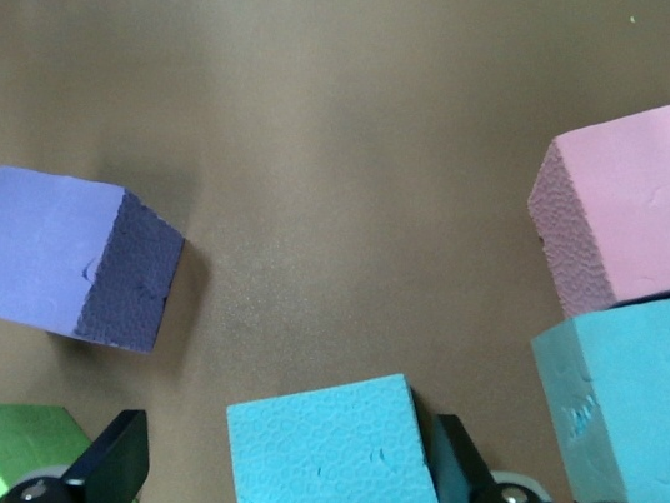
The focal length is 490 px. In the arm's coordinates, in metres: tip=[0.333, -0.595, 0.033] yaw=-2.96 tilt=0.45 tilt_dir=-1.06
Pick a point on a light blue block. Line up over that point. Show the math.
Light blue block: pixel (333, 476)
Where the gripper would land: (290, 439)
Error right in the image ≈ 0.016 m
Error up in the image ≈ -0.010 m
Image right, in the arm's axes = (cos(yaw), sin(yaw)) = (cos(-2.96), sin(-2.96)) = (-0.984, -0.181)
Image up, in the arm's axes = (-sin(yaw), cos(yaw)) = (0.181, -0.984)
Move = error right × image right + error up × image up = 0.016 × (-0.984, -0.181) + (-0.010) × (0.181, -0.984) = (-0.018, 0.007) m
New position = tip + move = (0.333, -0.595) + (-0.018, 0.007) = (0.315, -0.588) m
Distance to move = √((-0.018)² + 0.007²) = 0.019 m
Lined up before the move (within 0.02 m)? 0.019 < 0.02, so yes
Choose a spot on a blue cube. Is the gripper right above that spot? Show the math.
Blue cube: pixel (65, 255)
Where the gripper would land: (290, 439)
Error right in the image ≈ -0.082 m
Error up in the image ≈ 0.064 m
Image right, in the arm's axes = (cos(yaw), sin(yaw)) = (cos(-2.96), sin(-2.96)) = (-0.984, -0.181)
Image up, in the arm's axes = (-sin(yaw), cos(yaw)) = (0.181, -0.984)
Move = error right × image right + error up × image up = -0.082 × (-0.984, -0.181) + 0.064 × (0.181, -0.984) = (0.092, -0.048) m
New position = tip + move = (0.333, -0.595) + (0.092, -0.048) = (0.425, -0.643) m
Distance to move = √(0.092² + (-0.048)²) = 0.104 m
Lined up (within 0.02 m)? 0.104 ≥ 0.02, so no
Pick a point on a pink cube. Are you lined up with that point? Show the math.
Pink cube: pixel (624, 194)
Where the gripper would land: (290, 439)
Error right in the image ≈ 0.112 m
Error up in the image ≈ 0.072 m
Image right, in the arm's axes = (cos(yaw), sin(yaw)) = (cos(-2.96), sin(-2.96)) = (-0.984, -0.181)
Image up, in the arm's axes = (-sin(yaw), cos(yaw)) = (0.181, -0.984)
Move = error right × image right + error up × image up = 0.112 × (-0.984, -0.181) + 0.072 × (0.181, -0.984) = (-0.097, -0.091) m
New position = tip + move = (0.333, -0.595) + (-0.097, -0.091) = (0.236, -0.686) m
Distance to move = √((-0.097)² + (-0.091)²) = 0.133 m
Lined up (within 0.02 m)? 0.133 ≥ 0.02, so no
